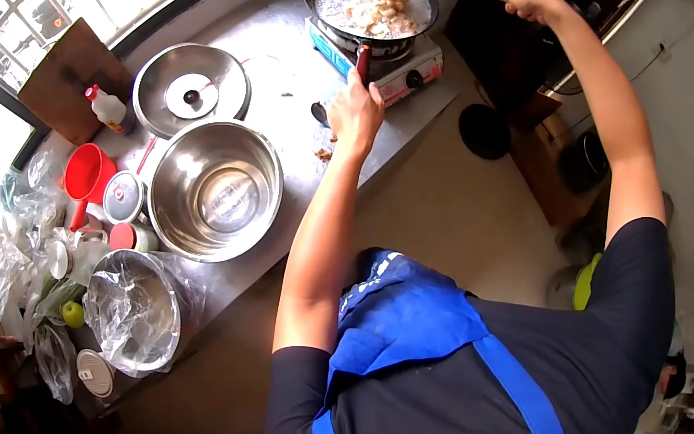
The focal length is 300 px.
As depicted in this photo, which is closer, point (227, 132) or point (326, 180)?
point (326, 180)

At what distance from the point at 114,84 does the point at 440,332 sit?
1038 millimetres

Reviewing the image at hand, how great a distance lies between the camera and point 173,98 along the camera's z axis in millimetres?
708

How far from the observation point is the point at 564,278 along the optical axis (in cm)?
136.7

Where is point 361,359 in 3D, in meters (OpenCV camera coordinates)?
(0.017, 0.152, 0.289)

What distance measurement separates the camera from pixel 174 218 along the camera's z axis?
635 millimetres

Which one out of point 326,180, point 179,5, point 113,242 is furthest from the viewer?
point 179,5

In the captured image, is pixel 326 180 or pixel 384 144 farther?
pixel 384 144

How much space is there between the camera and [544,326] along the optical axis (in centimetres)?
22.3

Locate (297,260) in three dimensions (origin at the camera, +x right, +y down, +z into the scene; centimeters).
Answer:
(-6.8, 6.1, 40.6)

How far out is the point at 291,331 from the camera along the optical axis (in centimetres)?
35.4

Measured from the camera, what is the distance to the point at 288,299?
0.386 meters

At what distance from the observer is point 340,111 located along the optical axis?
0.460 meters

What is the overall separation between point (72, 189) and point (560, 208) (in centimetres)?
249.0

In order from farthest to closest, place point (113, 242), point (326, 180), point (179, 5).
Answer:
point (179, 5) → point (113, 242) → point (326, 180)

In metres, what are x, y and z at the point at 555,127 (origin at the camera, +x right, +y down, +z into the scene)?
(1.279, -0.500, 1.403)

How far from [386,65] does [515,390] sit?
0.817m

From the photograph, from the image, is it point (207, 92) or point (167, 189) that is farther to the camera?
point (207, 92)

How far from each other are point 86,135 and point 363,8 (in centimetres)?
99.1

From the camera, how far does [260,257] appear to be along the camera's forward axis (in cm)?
73.2

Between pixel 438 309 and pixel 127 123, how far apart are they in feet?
3.247

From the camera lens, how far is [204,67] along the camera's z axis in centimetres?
71.6

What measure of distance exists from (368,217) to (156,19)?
142.5 cm
